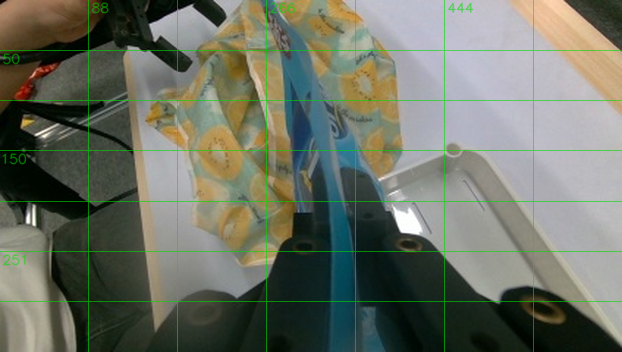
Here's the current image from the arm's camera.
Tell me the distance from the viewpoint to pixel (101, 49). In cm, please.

Close to 157.0 centimetres.

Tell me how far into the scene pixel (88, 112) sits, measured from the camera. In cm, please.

Roughly 138.8 centimetres.

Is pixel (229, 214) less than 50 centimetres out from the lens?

Yes

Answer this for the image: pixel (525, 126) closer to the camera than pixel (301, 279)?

No

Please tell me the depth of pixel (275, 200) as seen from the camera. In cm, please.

Looks like 27.2 centimetres.

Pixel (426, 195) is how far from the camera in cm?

Somewhere near 31.9 centimetres.

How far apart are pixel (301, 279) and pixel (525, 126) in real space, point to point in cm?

My estimate is 35.5 centimetres.

